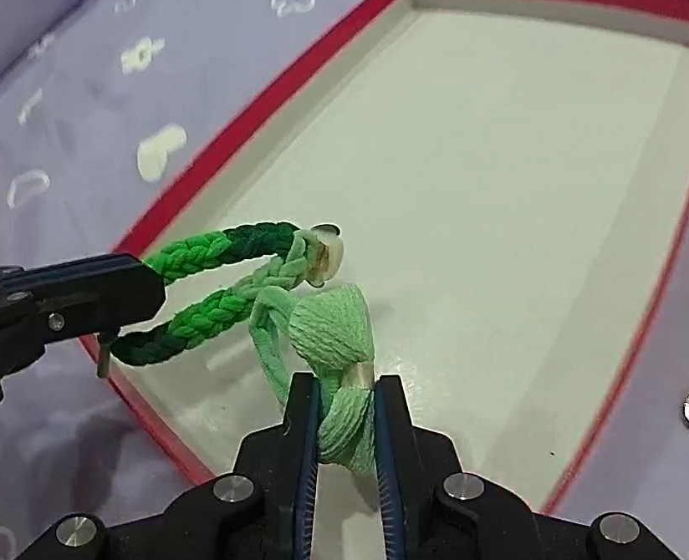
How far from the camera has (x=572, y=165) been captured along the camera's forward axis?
0.193 metres

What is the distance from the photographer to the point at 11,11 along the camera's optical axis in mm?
451

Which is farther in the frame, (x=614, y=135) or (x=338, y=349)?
(x=614, y=135)

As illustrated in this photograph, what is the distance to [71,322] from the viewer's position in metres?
0.140

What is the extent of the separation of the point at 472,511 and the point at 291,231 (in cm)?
13.1

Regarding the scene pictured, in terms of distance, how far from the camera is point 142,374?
0.212 metres

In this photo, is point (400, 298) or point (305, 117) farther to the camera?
point (305, 117)

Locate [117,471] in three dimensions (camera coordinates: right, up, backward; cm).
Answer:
(-8.6, -7.4, -17.3)

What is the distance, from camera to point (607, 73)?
21.3cm

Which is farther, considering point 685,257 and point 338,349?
point 685,257

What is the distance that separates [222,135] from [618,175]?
0.189 meters

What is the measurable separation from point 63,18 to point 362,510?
638 mm

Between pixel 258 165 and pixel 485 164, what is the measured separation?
121 millimetres

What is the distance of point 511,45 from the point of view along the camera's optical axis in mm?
248

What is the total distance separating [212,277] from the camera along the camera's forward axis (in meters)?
0.231

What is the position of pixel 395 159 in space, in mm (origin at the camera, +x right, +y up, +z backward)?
(24, 56, -233)

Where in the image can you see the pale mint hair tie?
(339,343)

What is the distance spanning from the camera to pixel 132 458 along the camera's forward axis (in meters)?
0.177
